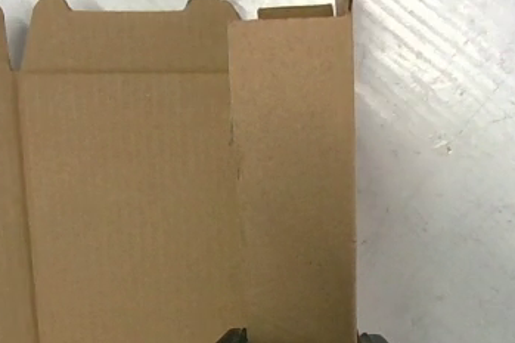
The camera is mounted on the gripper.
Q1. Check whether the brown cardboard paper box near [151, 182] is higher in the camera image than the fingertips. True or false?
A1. True.

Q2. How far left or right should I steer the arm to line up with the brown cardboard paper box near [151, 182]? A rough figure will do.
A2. 5 cm to the left.

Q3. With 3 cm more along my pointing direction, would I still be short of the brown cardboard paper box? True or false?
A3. True.

